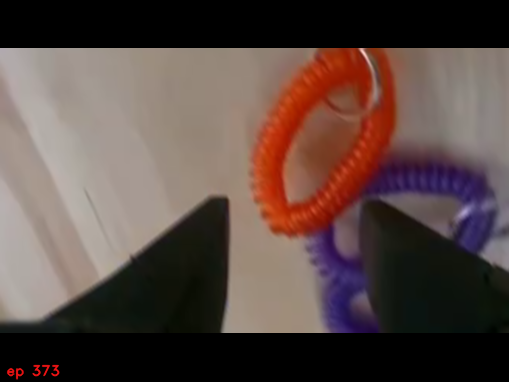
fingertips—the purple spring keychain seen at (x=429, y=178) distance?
6.1 cm

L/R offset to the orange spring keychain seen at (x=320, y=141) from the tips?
0.9 cm to the right

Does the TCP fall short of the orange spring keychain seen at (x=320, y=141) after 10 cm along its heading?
no

